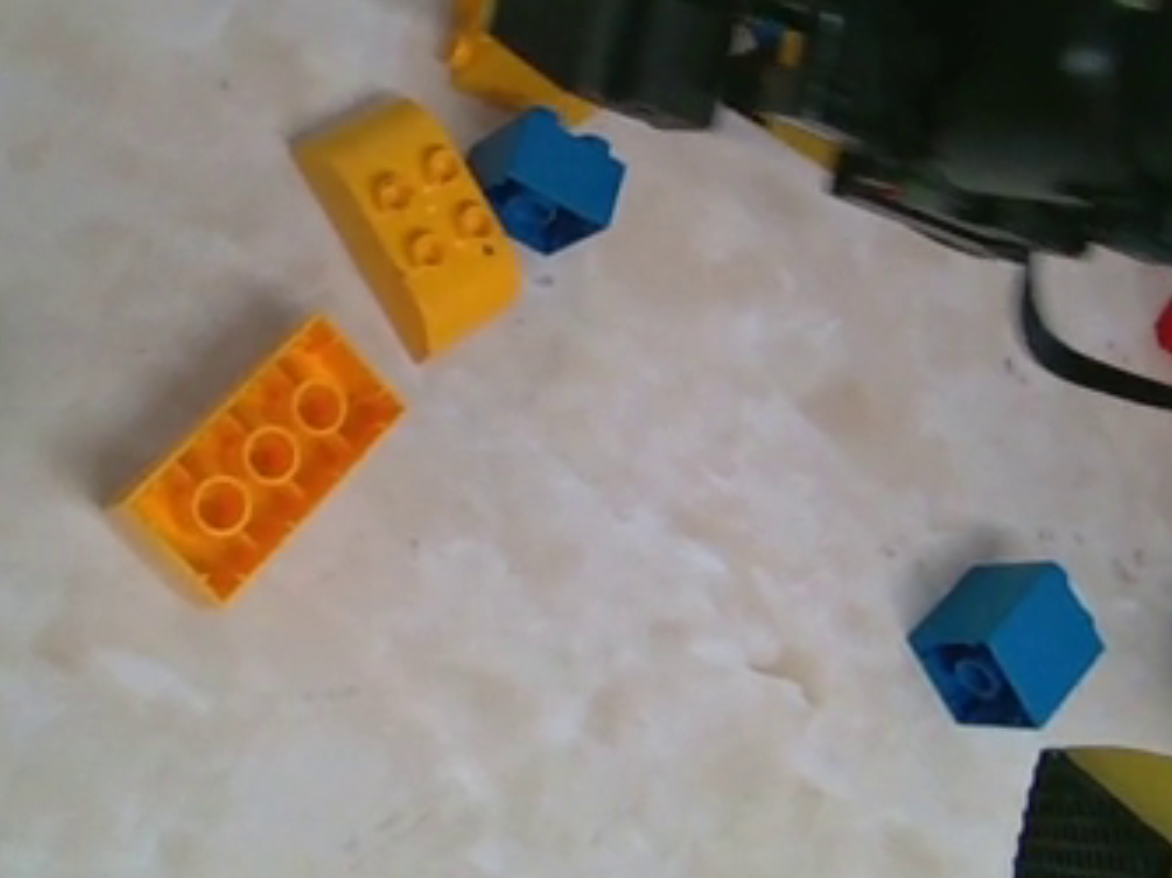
(1) Which piece, left or right, would the yellow lego at x=292, y=432 land in if the picture were sliced top to bottom at a point between the yellow lego at x=292, y=432 and the blue lego at x=1009, y=641?
Solution: left
(2) If a bug swapped left and right in a detector, which object would it wrongly call the left one, the yellow lego at x=292, y=432 or the blue lego at x=1009, y=641?
Solution: the blue lego
(3) If the photo were a map with north at the top, would the yellow lego at x=292, y=432 be south of the blue lego at x=1009, y=641?
Solution: no
